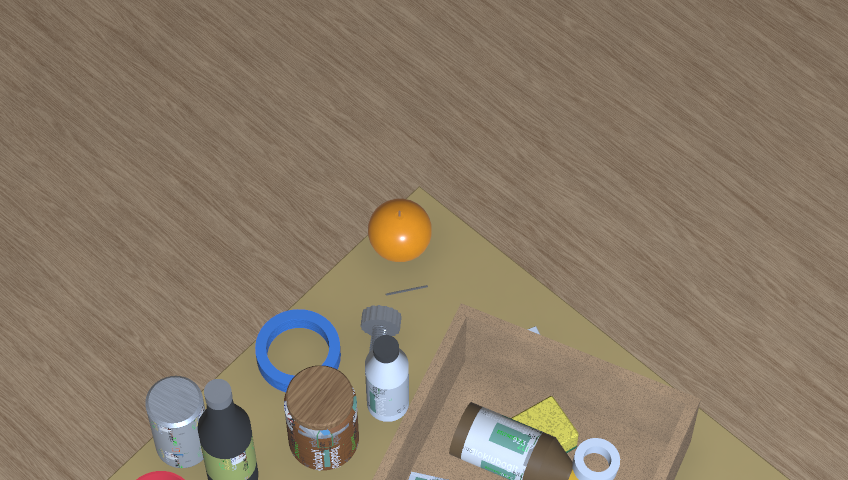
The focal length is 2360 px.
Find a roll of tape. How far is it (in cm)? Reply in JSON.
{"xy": [600, 449], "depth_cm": 268.6}
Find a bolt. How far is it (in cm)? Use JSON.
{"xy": [380, 322], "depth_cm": 283.0}
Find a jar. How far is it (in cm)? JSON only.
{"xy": [321, 418], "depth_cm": 267.6}
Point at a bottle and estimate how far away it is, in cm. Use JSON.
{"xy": [387, 380], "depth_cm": 271.6}
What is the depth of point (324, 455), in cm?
273.6
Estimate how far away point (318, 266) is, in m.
3.675
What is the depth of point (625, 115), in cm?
380.9
